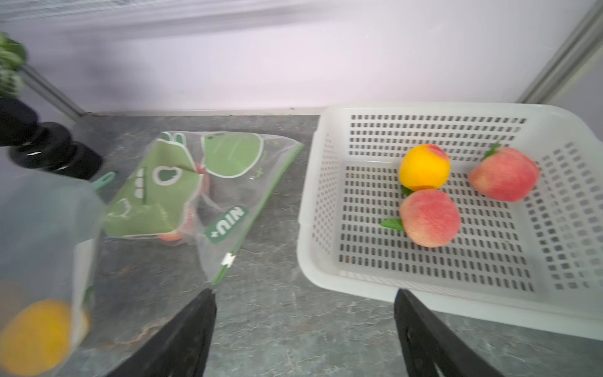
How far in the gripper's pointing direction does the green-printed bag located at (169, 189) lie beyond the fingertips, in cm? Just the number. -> 23.4
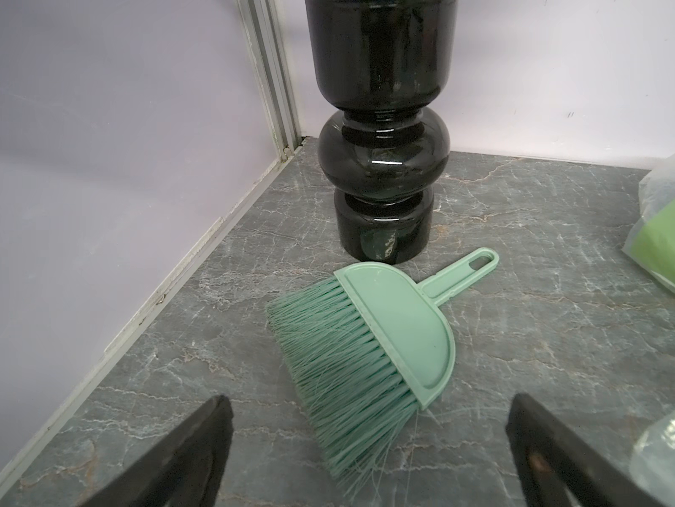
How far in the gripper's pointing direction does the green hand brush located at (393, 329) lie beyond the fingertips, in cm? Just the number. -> 10.3
